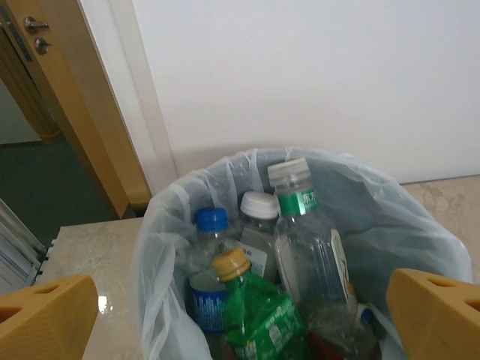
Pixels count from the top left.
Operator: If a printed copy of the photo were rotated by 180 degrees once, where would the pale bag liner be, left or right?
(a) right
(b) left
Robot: a
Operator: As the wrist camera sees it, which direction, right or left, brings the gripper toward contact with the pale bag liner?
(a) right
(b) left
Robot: b
